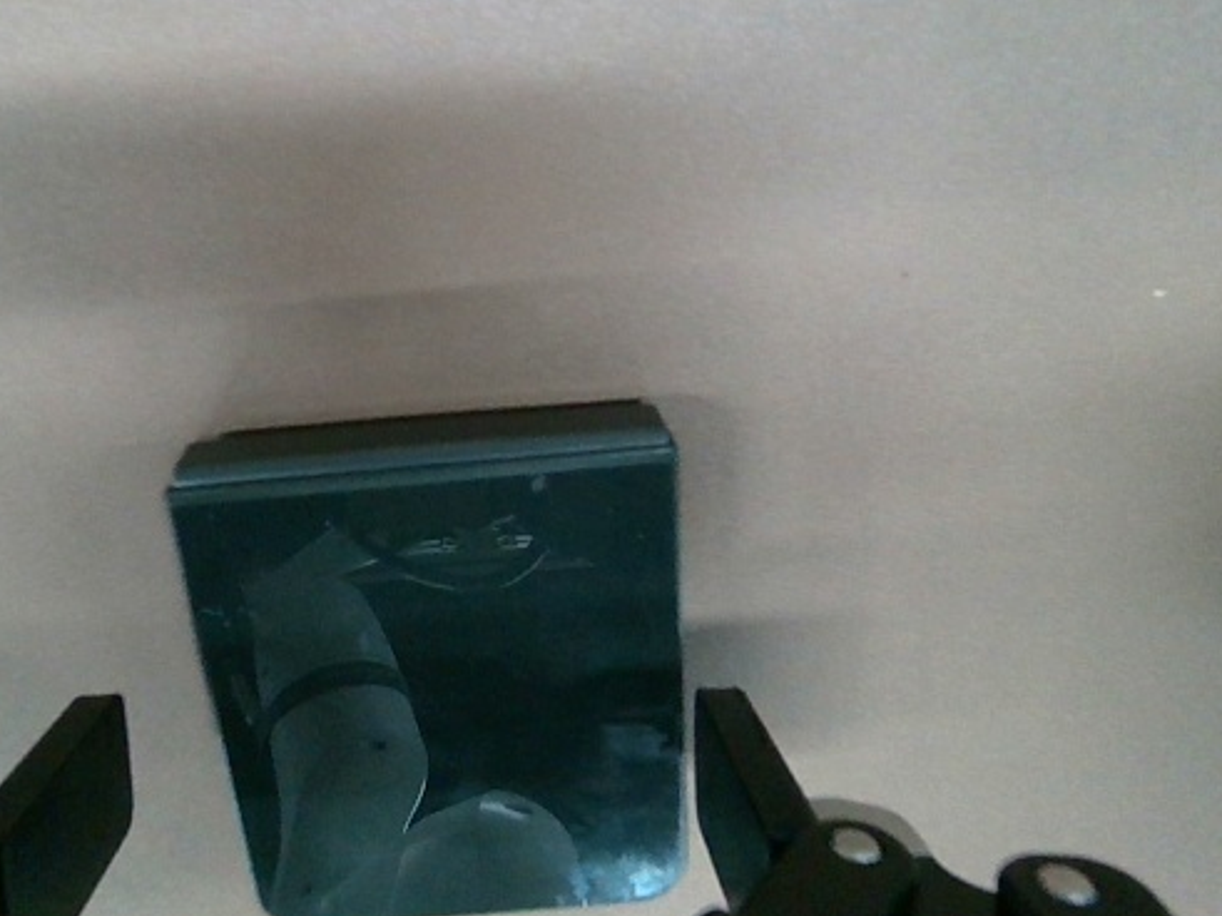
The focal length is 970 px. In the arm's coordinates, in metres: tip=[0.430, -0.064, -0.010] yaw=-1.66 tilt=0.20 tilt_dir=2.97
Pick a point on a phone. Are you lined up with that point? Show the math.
Phone: pixel (434, 680)
Going straight down, the gripper lands at: (412, 710)
Offset right in the picture ≈ 0.005 m
Offset up in the picture ≈ 0.016 m
Picture right, in the arm's axes = (cos(yaw), sin(yaw)) = (cos(-1.66), sin(-1.66)) = (-0.089, -0.996)
Picture up, in the arm's axes = (-sin(yaw), cos(yaw)) = (0.996, -0.089)
Move = offset right * picture right + offset up * picture up = 0.005 * (-0.089, -0.996) + 0.016 * (0.996, -0.089) = (0.015, -0.006) m
Goal = tip + move = (0.430, -0.064) + (0.015, -0.006) = (0.445, -0.070) m
Distance to move = sqrt(0.015^2 + (-0.006)^2) = 0.016 m
Lined up (within 0.02 m)? 0.016 < 0.02, so yes
